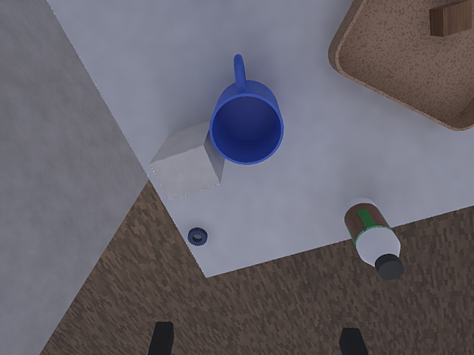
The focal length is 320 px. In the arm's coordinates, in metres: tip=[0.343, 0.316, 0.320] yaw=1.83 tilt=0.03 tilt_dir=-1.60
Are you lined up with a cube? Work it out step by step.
Cube: pixel (450, 18)
Going straight down, the gripper lands at: (252, 101)
Gap right in the picture ≈ 0.207 m
Gap up in the picture ≈ 0.106 m
Picture right, in the arm's axes = (cos(yaw), sin(yaw)) = (cos(1.83), sin(1.83)) = (-0.256, 0.967)
Picture up, in the arm's axes = (-sin(yaw), cos(yaw)) = (-0.967, -0.256)
Move = gap right * picture right + gap up * picture up = 0.207 * (-0.256, 0.967) + 0.106 * (-0.967, -0.256) = (-0.155, 0.173) m
New position = tip + move = (0.343, 0.316) + (-0.155, 0.173) = (0.188, 0.489) m
Distance to move = sqrt((-0.155)^2 + 0.173^2) = 0.232 m
Lined up (within 0.02 m)? 0.232 >= 0.02, so no
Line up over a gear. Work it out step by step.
Gear: pixel (195, 239)
Going straight down, the gripper lands at: (252, 101)
Gap right in the picture ≈ -0.082 m
Gap up in the picture ≈ -0.234 m
Picture right, in the arm's axes = (cos(yaw), sin(yaw)) = (cos(1.83), sin(1.83)) = (-0.256, 0.967)
Picture up, in the arm's axes = (-sin(yaw), cos(yaw)) = (-0.967, -0.256)
Move = gap right * picture right + gap up * picture up = -0.082 * (-0.256, 0.967) + (-0.234) * (-0.967, -0.256) = (0.247, -0.019) m
New position = tip + move = (0.343, 0.316) + (0.247, -0.019) = (0.590, 0.297) m
Distance to move = sqrt(0.247^2 + (-0.019)^2) = 0.248 m
Lined up already (within 0.02 m)? 0.248 >= 0.02, so no
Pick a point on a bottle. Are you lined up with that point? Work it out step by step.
Bottle: pixel (373, 237)
Going straight down, the gripper lands at: (252, 101)
Gap right in the picture ≈ 0.162 m
Gap up in the picture ≈ -0.145 m
Picture right, in the arm's axes = (cos(yaw), sin(yaw)) = (cos(1.83), sin(1.83)) = (-0.256, 0.967)
Picture up, in the arm's axes = (-sin(yaw), cos(yaw)) = (-0.967, -0.256)
Move = gap right * picture right + gap up * picture up = 0.162 * (-0.256, 0.967) + (-0.145) * (-0.967, -0.256) = (0.099, 0.194) m
New position = tip + move = (0.343, 0.316) + (0.099, 0.194) = (0.442, 0.510) m
Distance to move = sqrt(0.099^2 + 0.194^2) = 0.218 m
Lined up (within 0.02 m)? 0.218 >= 0.02, so no
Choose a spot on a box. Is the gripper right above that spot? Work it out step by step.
Box: pixel (188, 162)
Going straight down, the gripper lands at: (252, 101)
Gap right in the picture ≈ -0.070 m
Gap up in the picture ≈ -0.050 m
Picture right, in the arm's axes = (cos(yaw), sin(yaw)) = (cos(1.83), sin(1.83)) = (-0.256, 0.967)
Picture up, in the arm's axes = (-sin(yaw), cos(yaw)) = (-0.967, -0.256)
Move = gap right * picture right + gap up * picture up = -0.070 * (-0.256, 0.967) + (-0.050) * (-0.967, -0.256) = (0.066, -0.055) m
New position = tip + move = (0.343, 0.316) + (0.066, -0.055) = (0.409, 0.261) m
Distance to move = sqrt(0.066^2 + (-0.055)^2) = 0.086 m
Lined up (within 0.02 m)? 0.086 >= 0.02, so no
